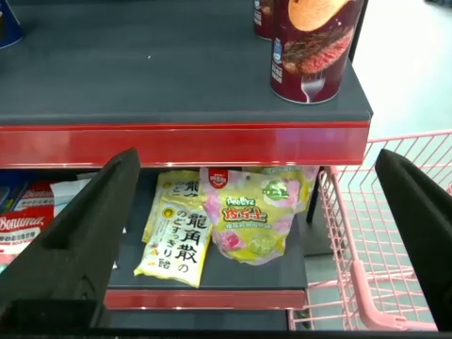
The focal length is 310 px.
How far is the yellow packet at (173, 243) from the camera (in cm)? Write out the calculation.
Physical span ~ 16.0 cm
Edges: (166, 278), (183, 203)
Span in the image = sqrt((183 - 166)**2 + (278 - 203)**2) = 77 px
Depth = focal length * physical span / span in the image = 310 * 16.0 / 77 = 64.4 cm
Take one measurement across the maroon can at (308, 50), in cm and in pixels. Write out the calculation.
Physical span ~ 6.1 cm
Edges: (272, 49), (347, 52)
Span in the image = sqrt((347 - 272)**2 + (52 - 49)**2) = 75 px
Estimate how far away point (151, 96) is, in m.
0.29
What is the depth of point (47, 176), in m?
0.76
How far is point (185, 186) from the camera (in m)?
0.72
